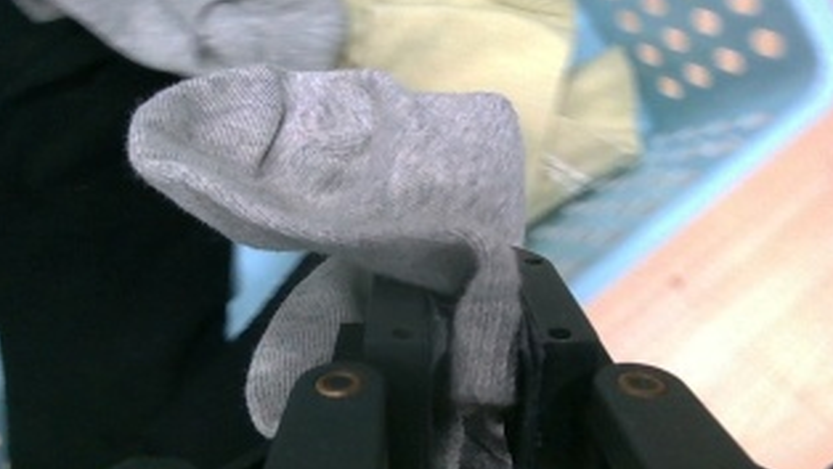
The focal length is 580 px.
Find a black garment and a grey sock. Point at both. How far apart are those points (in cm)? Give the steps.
Black garment: pixel (3, 215), depth ≈ 19.6 cm
Grey sock: pixel (205, 6), depth ≈ 18.8 cm
Offset across the image ≈ 9.9 cm
Depth offset = 19.6 − 18.8 = 0.8 cm
Total distance = √(offset across the image² + depth offset²) = √(9.9² + 0.8²) = 9.9 cm
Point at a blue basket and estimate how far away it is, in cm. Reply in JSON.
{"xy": [717, 11], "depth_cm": 18.3}
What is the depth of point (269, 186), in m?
0.103
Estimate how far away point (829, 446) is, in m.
0.262
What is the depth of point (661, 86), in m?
0.222
